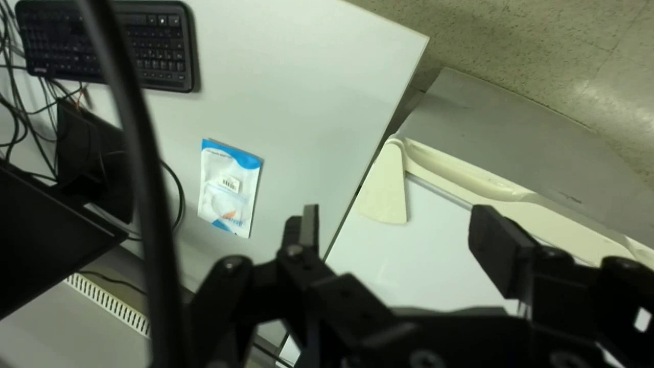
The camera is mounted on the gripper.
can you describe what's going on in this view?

a black gripper is hovering over a white tabletop with a small white and blue packet lying on it. there's a black keyboard and a tangle of dark cables off to the left, and a white and grey unit with a cream trim on the right. a speckled floor shows in the top right corner.

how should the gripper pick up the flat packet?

gently pinch it by an edge

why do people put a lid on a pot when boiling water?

it traps the heat so the water boils faster.

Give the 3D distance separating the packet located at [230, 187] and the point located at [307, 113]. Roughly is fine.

Looks like 10 in.

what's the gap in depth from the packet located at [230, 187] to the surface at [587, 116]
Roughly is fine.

It's 14 in deeper.

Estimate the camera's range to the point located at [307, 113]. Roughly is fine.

It's 27 in away.

